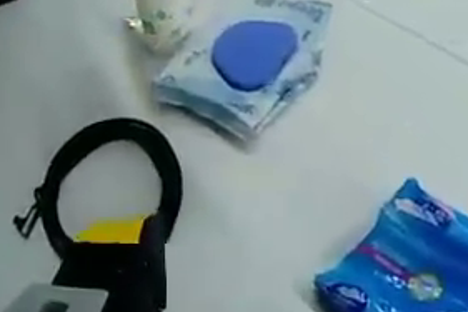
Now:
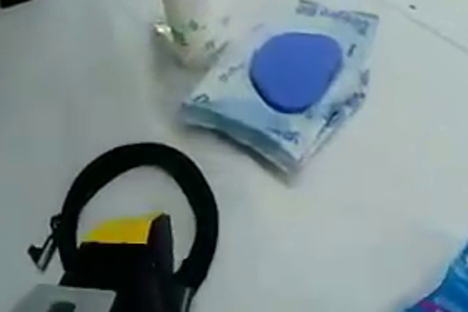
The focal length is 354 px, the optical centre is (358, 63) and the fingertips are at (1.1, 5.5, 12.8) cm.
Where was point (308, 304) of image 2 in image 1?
[262, 253]
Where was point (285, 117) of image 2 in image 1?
[242, 94]
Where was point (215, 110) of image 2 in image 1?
[180, 88]
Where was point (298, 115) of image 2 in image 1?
[255, 92]
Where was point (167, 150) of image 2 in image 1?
[138, 125]
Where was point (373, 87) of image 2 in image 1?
[325, 67]
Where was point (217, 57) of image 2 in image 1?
[182, 44]
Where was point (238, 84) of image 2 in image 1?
[201, 66]
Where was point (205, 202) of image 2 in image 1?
[171, 169]
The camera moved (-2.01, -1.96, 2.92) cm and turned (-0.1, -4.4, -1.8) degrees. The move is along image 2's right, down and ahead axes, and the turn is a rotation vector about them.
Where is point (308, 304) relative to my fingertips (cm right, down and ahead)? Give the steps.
In image 1: (262, 253)
Lens distortion: too large to triangulate
Depth ≈ 16.7 cm
Right of the camera ≈ -2.9 cm
Down from the camera ≈ 13.8 cm
From the fingertips = (right, down, depth) − fingertips = (-2.9, 13.8, 16.7) − (1.1, 5.5, 12.8) = (-4.0, 8.3, 3.9) cm
Between the fingers? no
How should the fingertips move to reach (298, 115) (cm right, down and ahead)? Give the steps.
In image 1: (255, 92)
Lens distortion: small
Corrected for the turn = (255, 92) rotated by (0.1, 4.4, 1.8) degrees = (283, 88)
Parallax in y = 88 − 115 = -27 px
Pixels from centre = 88 − 63 = 25 px
Depth = (focal length × move down − pixels from centre × move ahead) ÷ parallax = (354 × (-1.96) − 25 × 2.92) ÷ (-27) = (-693.84 − 73) ÷ (-27) = -766.84 ÷ (-27) = 28.4 cm
Right of the camera ≈ -4.9 cm
Down from the camera ≈ 4.3 cm
From the fingertips = (right, down, depth) − fingertips = (-4.9, 4.3, 28.4) − (1.1, 5.5, 12.8) = (-6.0, -1.2, 15.6) cm
Between the fingers? no
